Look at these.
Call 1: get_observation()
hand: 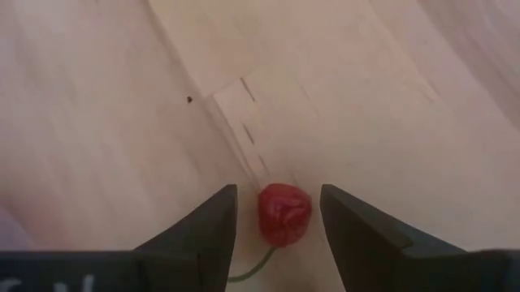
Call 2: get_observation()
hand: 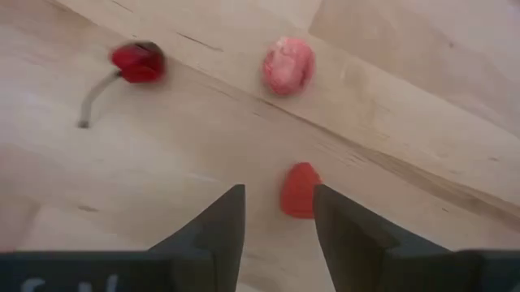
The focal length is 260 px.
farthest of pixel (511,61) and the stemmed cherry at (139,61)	pixel (511,61)
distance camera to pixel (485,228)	160mm
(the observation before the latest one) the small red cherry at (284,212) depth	103mm
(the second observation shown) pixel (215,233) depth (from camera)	64mm
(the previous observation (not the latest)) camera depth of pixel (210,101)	128mm
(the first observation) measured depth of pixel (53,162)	131mm
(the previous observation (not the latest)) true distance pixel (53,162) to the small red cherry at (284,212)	118mm
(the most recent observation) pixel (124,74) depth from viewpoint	129mm
